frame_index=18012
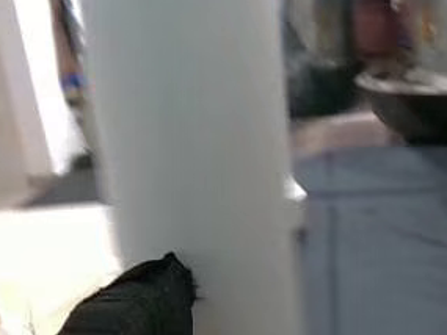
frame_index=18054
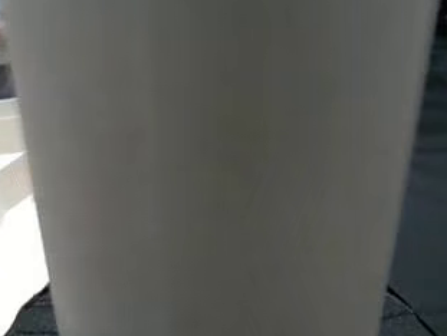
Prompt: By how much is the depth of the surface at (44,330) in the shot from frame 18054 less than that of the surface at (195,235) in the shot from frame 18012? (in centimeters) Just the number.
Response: 3.4

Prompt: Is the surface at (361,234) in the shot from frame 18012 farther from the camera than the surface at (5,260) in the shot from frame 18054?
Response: Yes.

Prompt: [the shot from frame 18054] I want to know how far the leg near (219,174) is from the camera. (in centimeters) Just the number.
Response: 5.3

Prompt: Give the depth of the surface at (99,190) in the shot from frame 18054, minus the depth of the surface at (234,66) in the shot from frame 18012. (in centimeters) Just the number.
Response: -4.8

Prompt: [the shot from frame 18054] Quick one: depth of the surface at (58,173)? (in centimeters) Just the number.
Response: 5.4

